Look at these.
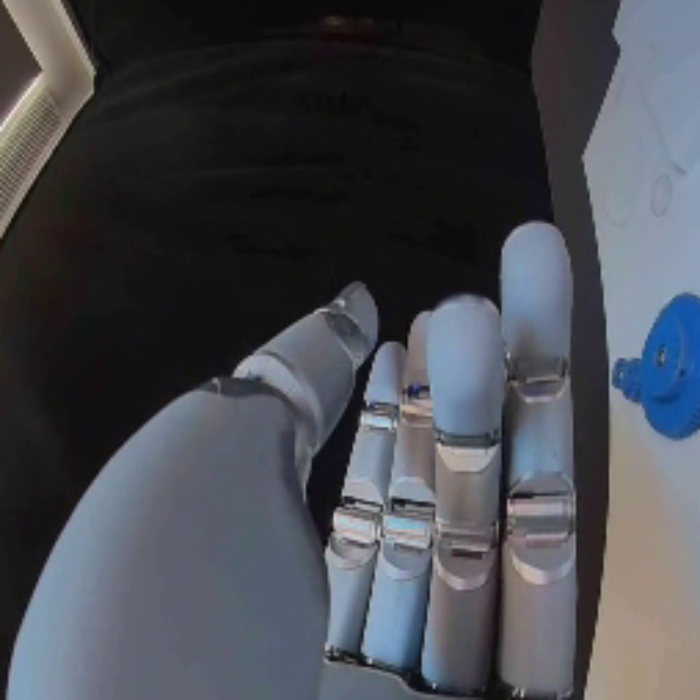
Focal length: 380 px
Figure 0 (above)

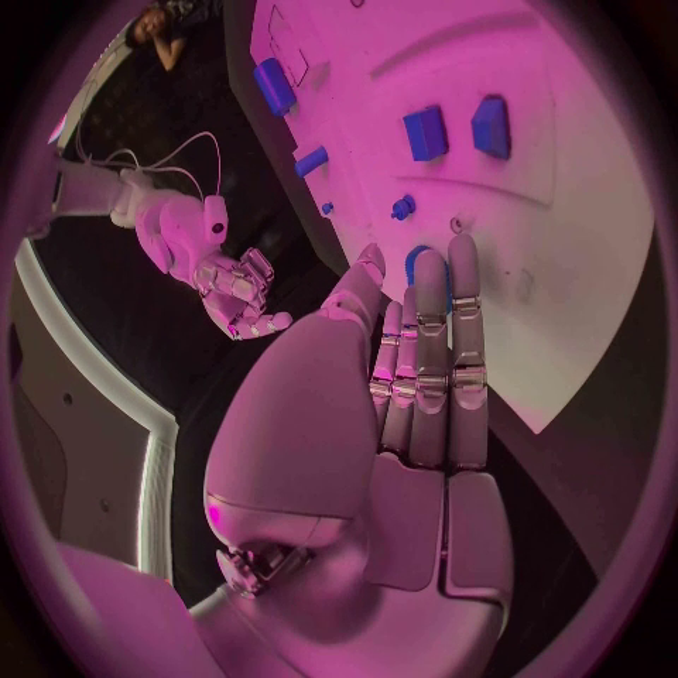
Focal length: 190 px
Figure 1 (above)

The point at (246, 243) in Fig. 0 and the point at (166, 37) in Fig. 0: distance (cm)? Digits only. 112.4
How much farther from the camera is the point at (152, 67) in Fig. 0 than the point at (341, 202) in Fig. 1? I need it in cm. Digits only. 102.7
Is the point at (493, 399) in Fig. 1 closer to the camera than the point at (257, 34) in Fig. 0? yes
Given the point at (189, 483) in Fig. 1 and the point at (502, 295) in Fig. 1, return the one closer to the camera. point at (502, 295) in Fig. 1
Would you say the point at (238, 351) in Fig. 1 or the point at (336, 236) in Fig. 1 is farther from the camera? point at (238, 351) in Fig. 1
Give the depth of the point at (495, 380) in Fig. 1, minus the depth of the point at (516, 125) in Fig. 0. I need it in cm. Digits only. -69.7
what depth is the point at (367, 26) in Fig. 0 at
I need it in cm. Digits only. 111.2
